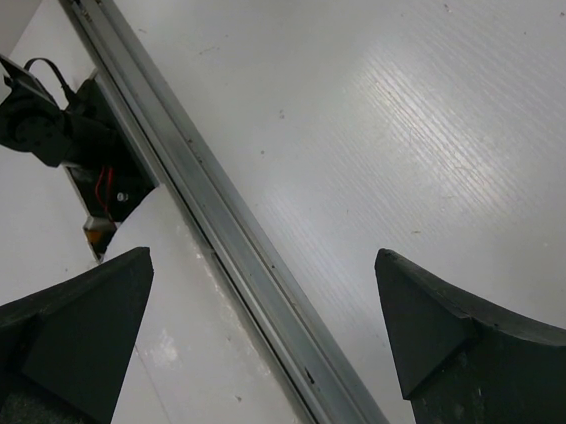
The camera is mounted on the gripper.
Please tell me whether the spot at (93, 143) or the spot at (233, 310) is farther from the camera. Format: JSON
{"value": "spot at (93, 143)"}
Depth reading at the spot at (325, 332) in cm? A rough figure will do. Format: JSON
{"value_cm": 34}
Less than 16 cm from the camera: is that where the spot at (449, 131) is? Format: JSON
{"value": false}
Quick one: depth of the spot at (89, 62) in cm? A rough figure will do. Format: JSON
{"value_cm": 52}
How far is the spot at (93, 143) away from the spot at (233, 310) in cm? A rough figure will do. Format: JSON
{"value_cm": 25}
